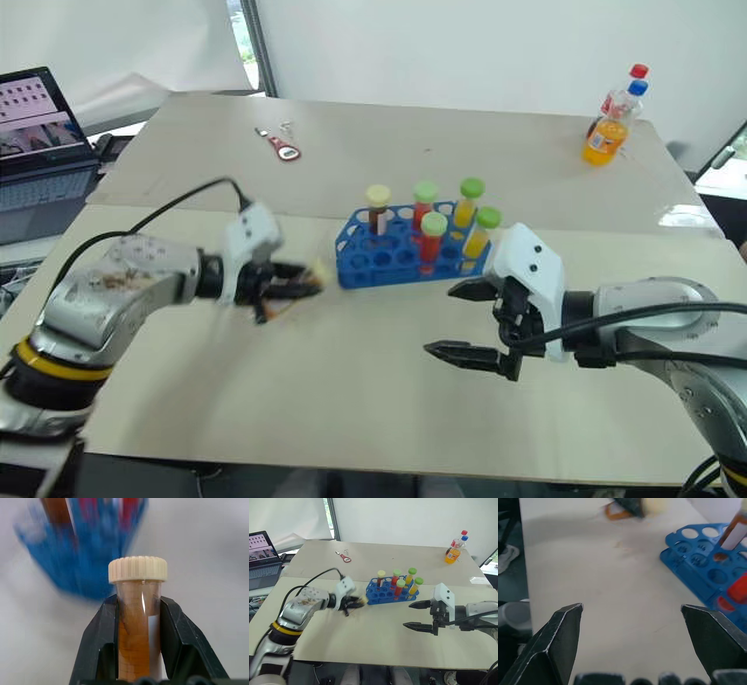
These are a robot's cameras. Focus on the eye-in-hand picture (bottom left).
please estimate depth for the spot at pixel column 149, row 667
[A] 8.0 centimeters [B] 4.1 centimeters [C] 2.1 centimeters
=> A
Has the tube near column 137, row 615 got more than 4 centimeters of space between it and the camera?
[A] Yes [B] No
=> A
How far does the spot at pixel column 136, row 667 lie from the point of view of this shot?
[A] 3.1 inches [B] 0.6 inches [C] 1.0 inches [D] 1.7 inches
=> A
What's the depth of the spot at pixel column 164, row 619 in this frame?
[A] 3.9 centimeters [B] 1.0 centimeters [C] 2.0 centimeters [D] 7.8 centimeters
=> D
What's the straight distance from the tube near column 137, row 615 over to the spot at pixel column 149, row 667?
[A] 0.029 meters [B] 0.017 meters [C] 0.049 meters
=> A
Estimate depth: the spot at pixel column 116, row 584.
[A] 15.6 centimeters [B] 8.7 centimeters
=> B
